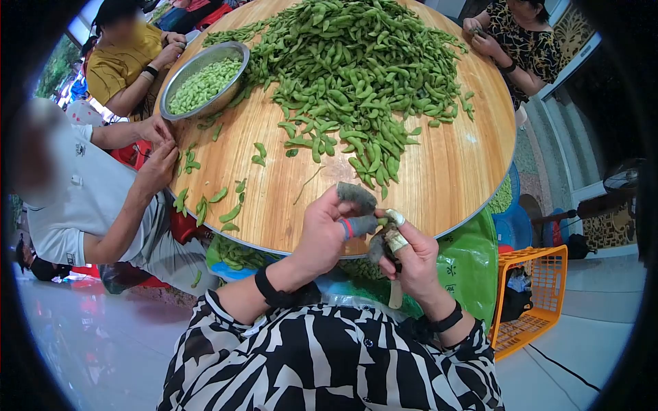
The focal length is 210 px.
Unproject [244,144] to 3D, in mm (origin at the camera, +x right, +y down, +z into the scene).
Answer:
(-173, -140, 379)

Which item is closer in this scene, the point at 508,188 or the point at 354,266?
the point at 354,266

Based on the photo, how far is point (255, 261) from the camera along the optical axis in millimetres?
483

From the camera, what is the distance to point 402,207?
35.7cm

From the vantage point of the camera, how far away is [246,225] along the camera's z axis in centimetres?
35.5

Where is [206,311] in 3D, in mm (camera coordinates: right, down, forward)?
(-191, 148, 256)

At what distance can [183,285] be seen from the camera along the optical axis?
537 mm

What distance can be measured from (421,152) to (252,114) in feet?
1.170

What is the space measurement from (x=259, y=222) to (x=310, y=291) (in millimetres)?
146

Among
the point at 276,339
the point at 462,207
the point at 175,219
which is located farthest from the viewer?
the point at 175,219

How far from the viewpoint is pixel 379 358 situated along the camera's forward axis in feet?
0.597

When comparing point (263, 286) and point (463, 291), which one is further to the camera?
point (463, 291)

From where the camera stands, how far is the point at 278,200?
0.361 meters

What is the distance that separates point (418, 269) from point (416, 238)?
4.0 cm

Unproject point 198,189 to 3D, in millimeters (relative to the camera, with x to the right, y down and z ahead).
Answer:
(-272, -52, 368)

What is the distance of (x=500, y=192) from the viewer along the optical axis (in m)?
0.715

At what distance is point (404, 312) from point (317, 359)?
9.06 inches

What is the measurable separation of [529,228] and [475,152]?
38.77 inches

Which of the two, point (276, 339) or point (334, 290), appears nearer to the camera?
point (276, 339)

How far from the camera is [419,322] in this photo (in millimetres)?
292

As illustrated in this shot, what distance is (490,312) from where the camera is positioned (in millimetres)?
383

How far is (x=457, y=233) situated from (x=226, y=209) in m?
0.560

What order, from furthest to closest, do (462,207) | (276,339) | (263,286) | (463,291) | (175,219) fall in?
1. (175,219)
2. (463,291)
3. (462,207)
4. (263,286)
5. (276,339)
